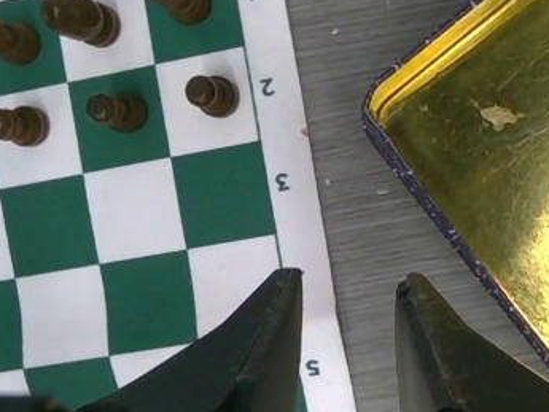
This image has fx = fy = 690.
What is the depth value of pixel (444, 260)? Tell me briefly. About 25.8 cm from the camera.
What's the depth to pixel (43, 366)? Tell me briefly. Close to 29.3 cm.
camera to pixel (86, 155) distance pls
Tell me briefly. Around 28.5 cm.
